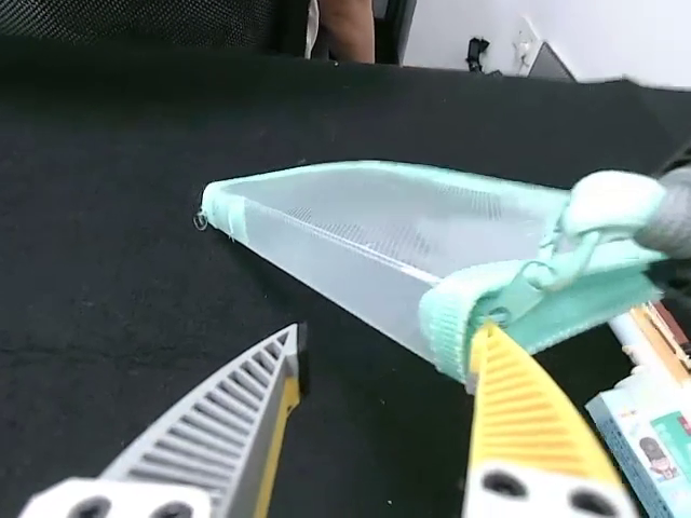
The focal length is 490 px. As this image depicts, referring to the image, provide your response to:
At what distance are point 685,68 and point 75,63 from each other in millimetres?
1149

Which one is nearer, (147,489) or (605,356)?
(147,489)

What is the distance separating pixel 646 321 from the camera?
0.271 m

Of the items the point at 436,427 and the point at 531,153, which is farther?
the point at 531,153

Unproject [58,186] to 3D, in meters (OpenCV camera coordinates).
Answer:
(-0.162, -0.039, 0.291)

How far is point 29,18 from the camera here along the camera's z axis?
40.9cm

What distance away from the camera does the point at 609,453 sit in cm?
22.9

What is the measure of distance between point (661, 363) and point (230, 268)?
22.9cm

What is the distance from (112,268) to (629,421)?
0.863 feet

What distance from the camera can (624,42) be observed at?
3.792 feet

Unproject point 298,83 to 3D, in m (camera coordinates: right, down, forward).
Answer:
(-0.027, -0.131, 0.383)

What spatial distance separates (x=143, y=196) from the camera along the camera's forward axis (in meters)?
0.293

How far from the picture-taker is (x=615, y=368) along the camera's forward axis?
25.5 centimetres

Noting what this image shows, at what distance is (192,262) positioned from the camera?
265mm

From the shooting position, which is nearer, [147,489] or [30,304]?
[147,489]

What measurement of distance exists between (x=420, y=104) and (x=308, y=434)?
26.7 cm

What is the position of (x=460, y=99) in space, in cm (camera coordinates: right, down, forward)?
(10.1, -12.1, 39.1)

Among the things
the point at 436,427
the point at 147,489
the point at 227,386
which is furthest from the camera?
the point at 436,427

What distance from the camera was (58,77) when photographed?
0.357 m

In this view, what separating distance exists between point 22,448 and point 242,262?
0.127 metres

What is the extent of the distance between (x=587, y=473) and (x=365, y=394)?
16.2 cm

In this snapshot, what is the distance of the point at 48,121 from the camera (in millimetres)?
326

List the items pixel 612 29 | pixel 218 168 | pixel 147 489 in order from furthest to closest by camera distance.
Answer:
pixel 612 29, pixel 218 168, pixel 147 489
